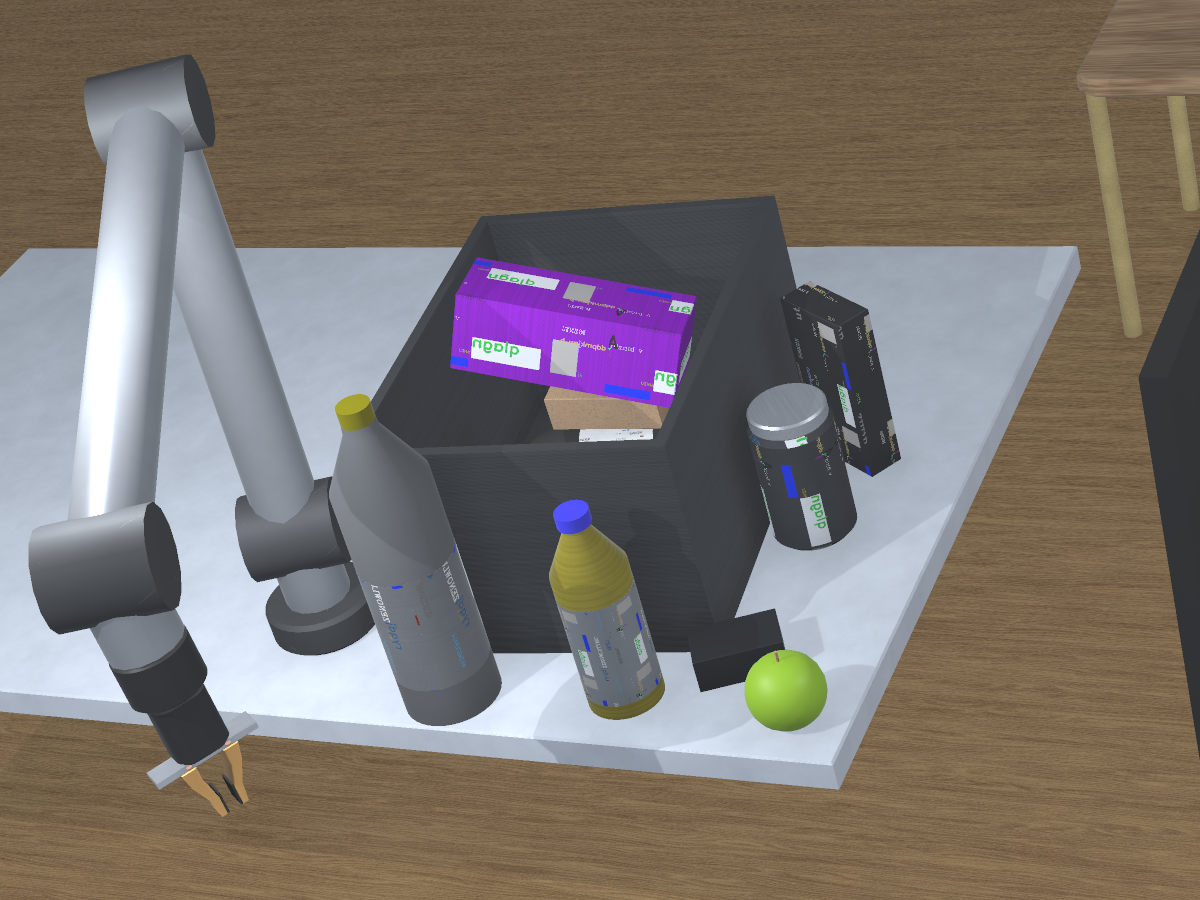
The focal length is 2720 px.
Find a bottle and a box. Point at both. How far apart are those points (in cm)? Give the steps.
Bottle: pixel (410, 571), depth ~ 227.0 cm
Box: pixel (843, 372), depth ~ 245.6 cm
Offset in the image plane ~ 41.5 cm
Depth offset = 245.6 - 227.0 = 18.6 cm
Total distance = sqrt(offset in the image plane**2 + depth offset**2) = sqrt(41.5**2 + 18.6**2) = 45.5 cm
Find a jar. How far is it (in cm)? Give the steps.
Position in the image: (801, 466)
Edges: (780, 385), (822, 548)
Apparent size = sqrt((822 - 780)**2 + (548 - 385)**2) = 168 px
Actual size ~ 15.2 cm
Depth = focal length * actual size / apparent size = 2720 * 15.2 / 168 = 246.1 cm
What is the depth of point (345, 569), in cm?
250.8
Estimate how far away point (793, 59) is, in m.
5.371
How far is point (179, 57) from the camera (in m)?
2.262
